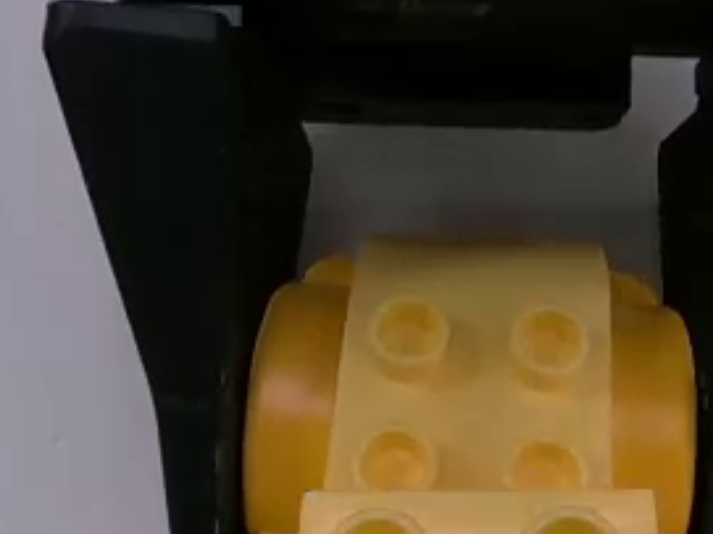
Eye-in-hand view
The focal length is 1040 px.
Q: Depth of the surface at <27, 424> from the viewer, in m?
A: 0.167 m
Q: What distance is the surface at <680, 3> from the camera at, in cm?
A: 10.7 cm
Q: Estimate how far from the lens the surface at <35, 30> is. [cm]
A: 21.1 cm
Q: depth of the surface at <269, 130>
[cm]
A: 13.1 cm
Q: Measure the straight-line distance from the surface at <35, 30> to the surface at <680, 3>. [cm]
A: 14.4 cm
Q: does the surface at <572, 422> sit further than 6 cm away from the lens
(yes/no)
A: Yes
